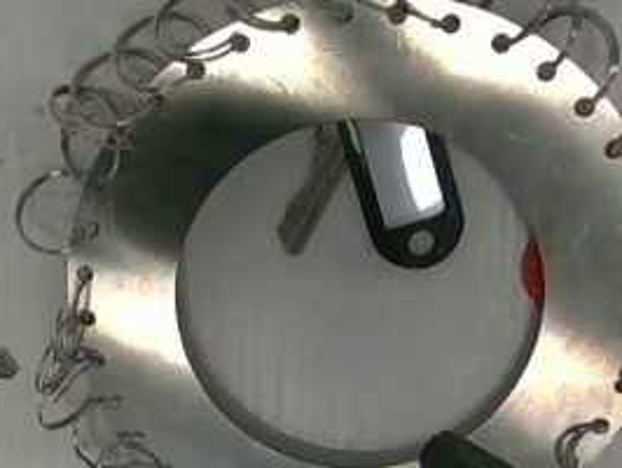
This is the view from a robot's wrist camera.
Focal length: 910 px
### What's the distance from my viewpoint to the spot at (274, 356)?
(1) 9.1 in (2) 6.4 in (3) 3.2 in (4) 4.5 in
1

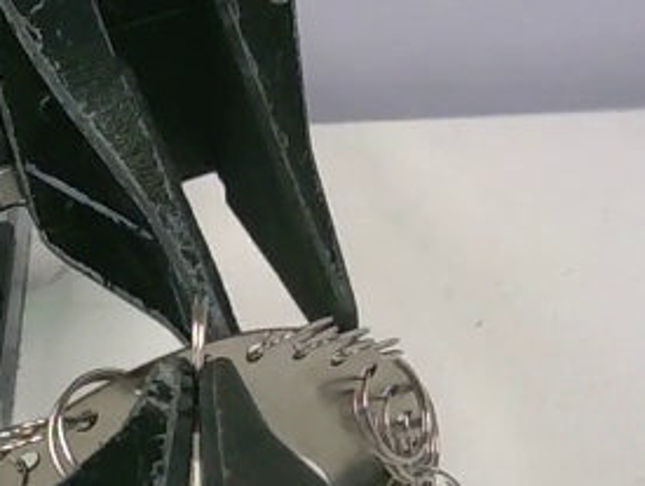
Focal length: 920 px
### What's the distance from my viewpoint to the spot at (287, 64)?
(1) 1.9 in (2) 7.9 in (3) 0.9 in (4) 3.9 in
2

